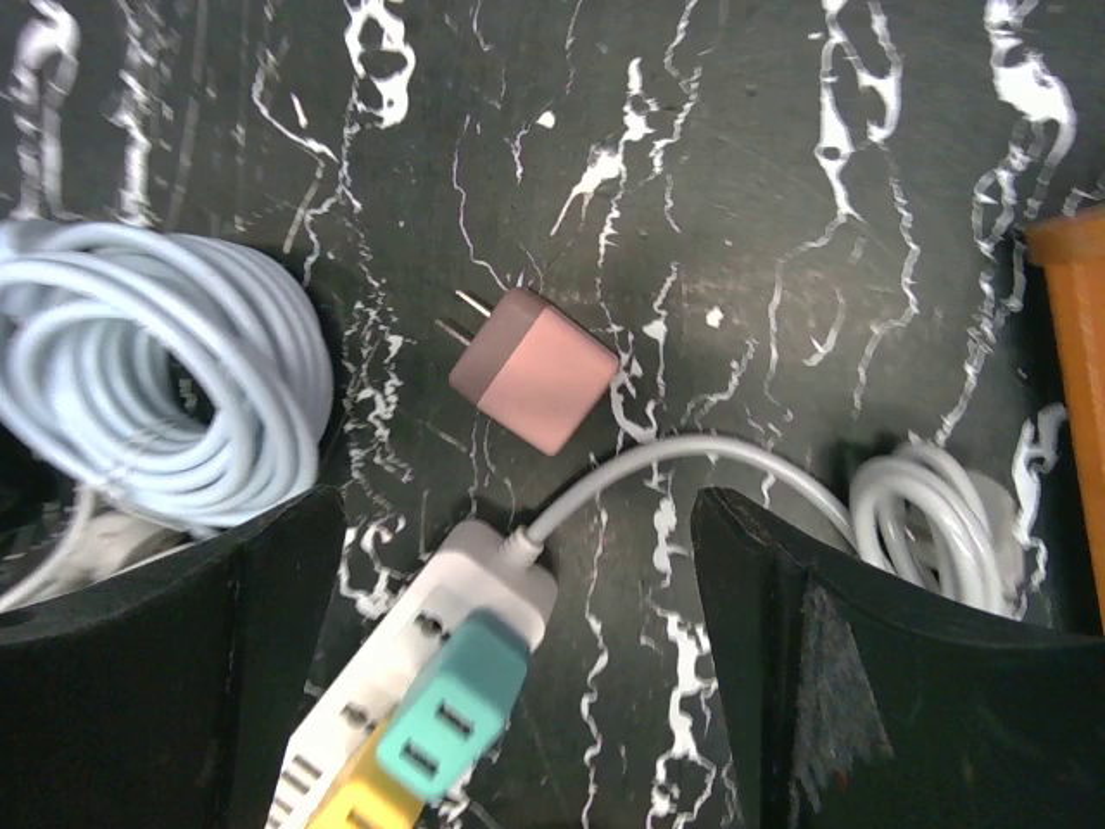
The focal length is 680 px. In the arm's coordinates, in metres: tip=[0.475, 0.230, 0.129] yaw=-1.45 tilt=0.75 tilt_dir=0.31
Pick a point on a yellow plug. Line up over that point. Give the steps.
Yellow plug: at (366, 798)
Going straight down, the gripper lands at: (564, 435)
Gap right in the picture ≈ -0.054 m
Gap up in the picture ≈ -0.106 m
Picture right, in the arm's axes = (cos(yaw), sin(yaw)) = (cos(-1.45), sin(-1.45)) = (0.121, -0.993)
Picture up, in the arm's axes = (-sin(yaw), cos(yaw)) = (0.993, 0.121)
Move = gap right × picture right + gap up × picture up = -0.054 × (0.121, -0.993) + (-0.106) × (0.993, 0.121) = (-0.112, 0.041) m
Goal = tip + move = (0.475, 0.230) + (-0.112, 0.041) = (0.363, 0.271) m
Distance to move = √((-0.112)² + 0.041²) = 0.119 m
Lined up to begin with (within 0.02 m)? 0.119 ≥ 0.02, so no
